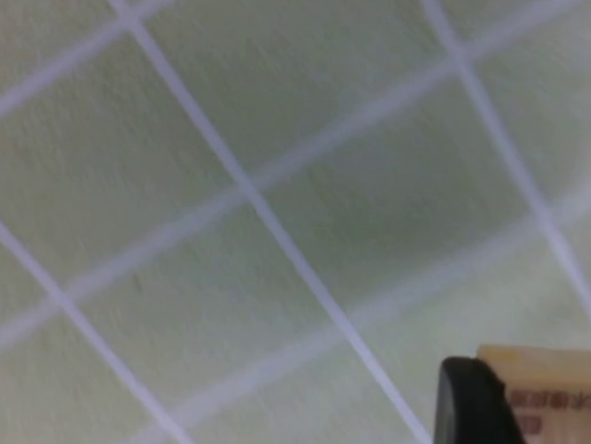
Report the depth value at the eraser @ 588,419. 4.1 inches
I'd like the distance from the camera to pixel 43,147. 6.4 inches
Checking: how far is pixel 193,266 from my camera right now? 6.8 inches
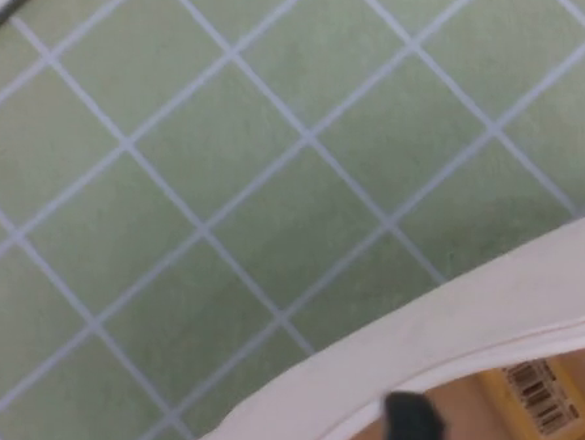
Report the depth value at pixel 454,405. 11.1 inches
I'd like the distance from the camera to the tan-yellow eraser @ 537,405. 10.7 inches
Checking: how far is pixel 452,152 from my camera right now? 11.7 inches
